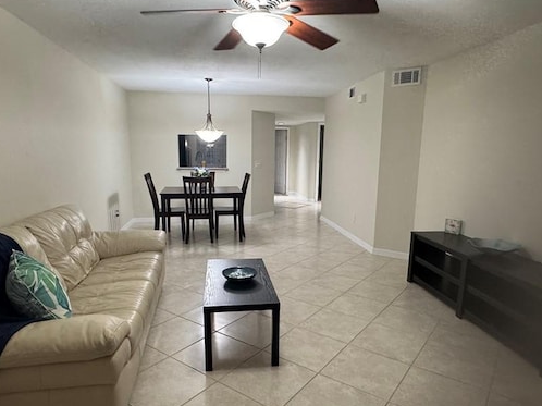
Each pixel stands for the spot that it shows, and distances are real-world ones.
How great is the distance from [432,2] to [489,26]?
78 centimetres

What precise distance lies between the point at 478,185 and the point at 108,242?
137 inches

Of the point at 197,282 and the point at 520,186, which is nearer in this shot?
the point at 520,186

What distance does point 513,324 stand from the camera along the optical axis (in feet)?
8.20

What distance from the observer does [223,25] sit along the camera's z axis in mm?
2862

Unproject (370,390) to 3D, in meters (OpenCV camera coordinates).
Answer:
(0.57, 1.08, 1.99)

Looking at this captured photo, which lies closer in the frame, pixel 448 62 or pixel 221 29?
pixel 221 29

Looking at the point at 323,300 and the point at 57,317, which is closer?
the point at 57,317

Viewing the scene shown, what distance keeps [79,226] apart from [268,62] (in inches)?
102

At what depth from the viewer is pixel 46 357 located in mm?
1425

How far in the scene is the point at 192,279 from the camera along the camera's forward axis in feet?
12.1

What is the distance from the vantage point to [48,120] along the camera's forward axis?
3.16 m

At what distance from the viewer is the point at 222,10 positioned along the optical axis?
2.11 meters

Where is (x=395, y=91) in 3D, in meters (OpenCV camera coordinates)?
(1.51, -1.34, 4.35)

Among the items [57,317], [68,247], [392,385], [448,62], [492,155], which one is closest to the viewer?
[57,317]

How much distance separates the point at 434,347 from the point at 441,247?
3.36 feet

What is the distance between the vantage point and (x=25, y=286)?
166 cm

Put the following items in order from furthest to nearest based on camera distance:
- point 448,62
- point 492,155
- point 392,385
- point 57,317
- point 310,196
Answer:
1. point 310,196
2. point 448,62
3. point 492,155
4. point 392,385
5. point 57,317

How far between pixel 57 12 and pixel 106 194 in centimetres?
268

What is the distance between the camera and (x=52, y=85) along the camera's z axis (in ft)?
10.8

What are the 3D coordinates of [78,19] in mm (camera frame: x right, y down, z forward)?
(-1467, -1399, 2758)

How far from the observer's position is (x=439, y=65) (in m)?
3.95

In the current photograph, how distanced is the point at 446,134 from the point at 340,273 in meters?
1.91
